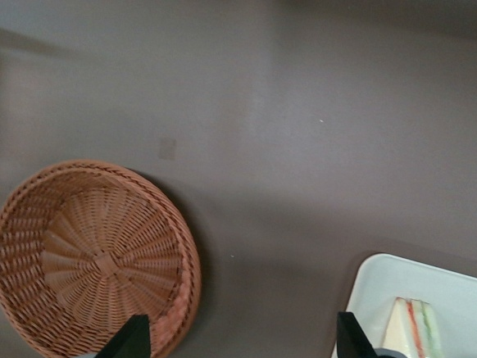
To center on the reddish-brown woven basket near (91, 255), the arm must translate left.
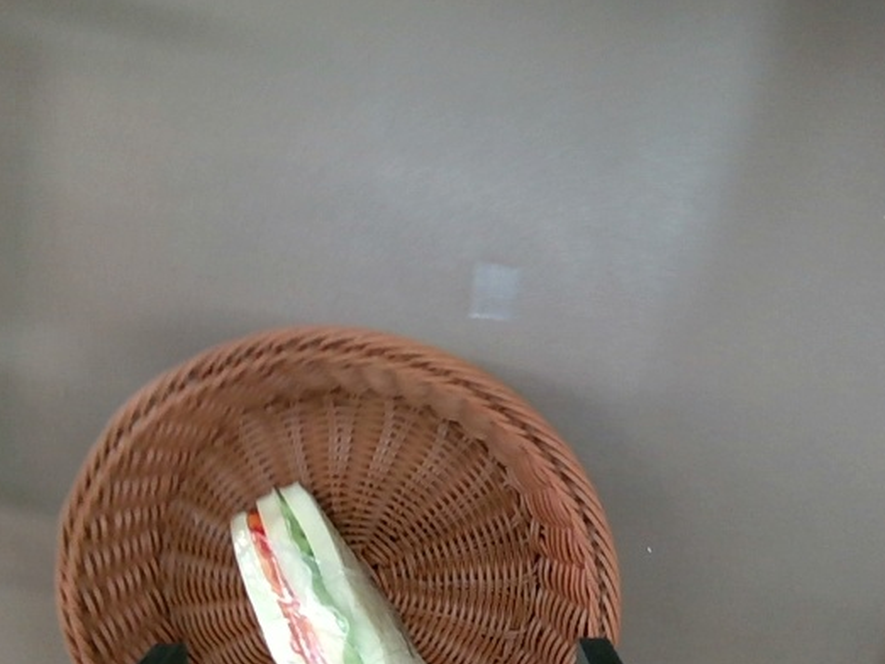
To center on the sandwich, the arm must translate left.
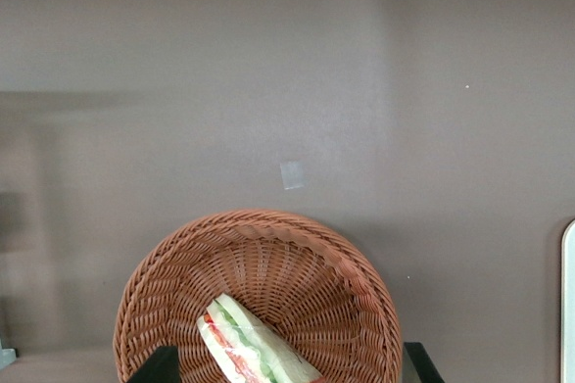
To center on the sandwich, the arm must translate left.
